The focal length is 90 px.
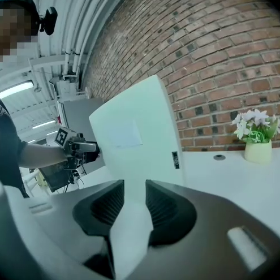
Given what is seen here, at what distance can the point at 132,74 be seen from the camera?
0.63 meters

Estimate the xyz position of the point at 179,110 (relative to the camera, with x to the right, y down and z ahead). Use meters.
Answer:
(0.247, -0.181, 0.495)

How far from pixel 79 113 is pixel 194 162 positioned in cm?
113.4

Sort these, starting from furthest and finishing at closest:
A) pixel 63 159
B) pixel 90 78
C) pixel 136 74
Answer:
pixel 90 78
pixel 136 74
pixel 63 159

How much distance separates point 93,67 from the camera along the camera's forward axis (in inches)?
42.10

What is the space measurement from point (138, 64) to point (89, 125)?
2.650ft

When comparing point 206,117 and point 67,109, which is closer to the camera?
point 206,117

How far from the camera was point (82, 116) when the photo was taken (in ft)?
2.77

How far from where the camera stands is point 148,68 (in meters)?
0.52

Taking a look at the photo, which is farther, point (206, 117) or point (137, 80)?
point (137, 80)

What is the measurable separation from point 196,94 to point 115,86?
0.83 meters

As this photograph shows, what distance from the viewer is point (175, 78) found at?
1.423 feet

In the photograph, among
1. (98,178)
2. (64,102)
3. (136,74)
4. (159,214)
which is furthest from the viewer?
(64,102)

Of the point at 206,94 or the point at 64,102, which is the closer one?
the point at 206,94

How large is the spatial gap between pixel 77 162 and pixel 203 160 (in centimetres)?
55.4

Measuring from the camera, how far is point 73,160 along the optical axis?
0.26 metres

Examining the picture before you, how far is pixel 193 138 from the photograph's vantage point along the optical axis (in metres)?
0.49

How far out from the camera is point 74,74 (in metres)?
1.30

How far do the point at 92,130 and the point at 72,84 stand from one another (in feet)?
6.25

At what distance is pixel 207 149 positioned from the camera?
0.44 meters

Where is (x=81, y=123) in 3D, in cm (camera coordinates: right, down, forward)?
(-66.2, -18.5, 83.3)

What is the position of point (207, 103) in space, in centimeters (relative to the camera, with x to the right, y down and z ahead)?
(35.9, -19.0, 36.8)

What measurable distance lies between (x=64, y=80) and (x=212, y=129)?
2724 mm
